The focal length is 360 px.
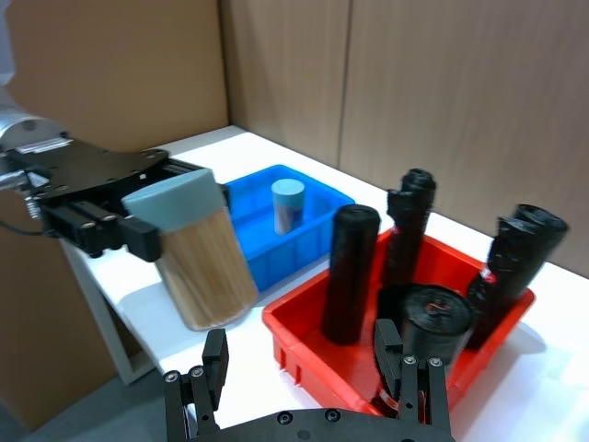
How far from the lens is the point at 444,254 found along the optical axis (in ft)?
1.440

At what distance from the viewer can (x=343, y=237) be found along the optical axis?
330mm

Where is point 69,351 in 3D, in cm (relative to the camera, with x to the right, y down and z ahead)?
(-56.0, 32.6, 90.0)

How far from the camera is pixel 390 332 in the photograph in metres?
0.151

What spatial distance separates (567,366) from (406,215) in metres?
0.236

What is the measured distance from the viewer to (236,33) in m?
0.828

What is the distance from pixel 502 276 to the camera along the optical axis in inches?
13.82

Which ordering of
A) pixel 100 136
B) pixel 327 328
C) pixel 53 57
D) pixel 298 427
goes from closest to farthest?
1. pixel 298 427
2. pixel 327 328
3. pixel 53 57
4. pixel 100 136

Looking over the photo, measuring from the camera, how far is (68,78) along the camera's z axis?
0.680m

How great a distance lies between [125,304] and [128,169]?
0.969 feet

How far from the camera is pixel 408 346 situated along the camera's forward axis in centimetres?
23.7

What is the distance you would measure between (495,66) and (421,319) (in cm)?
41.9

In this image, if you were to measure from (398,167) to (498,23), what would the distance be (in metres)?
0.261

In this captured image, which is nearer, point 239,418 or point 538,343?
point 239,418

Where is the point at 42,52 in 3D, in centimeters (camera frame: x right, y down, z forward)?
(-44.4, -29.9, 63.7)

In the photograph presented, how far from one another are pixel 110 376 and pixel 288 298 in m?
0.926

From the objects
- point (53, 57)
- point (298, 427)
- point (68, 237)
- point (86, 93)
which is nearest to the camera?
point (298, 427)

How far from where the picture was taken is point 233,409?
13.70 inches

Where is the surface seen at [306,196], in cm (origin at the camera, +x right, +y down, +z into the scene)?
(2.2, -4.1, 59.4)

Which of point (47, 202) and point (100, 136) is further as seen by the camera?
point (100, 136)

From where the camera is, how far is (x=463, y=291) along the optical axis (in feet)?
1.434

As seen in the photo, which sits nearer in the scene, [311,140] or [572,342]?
[572,342]

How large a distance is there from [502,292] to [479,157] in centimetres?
26.6
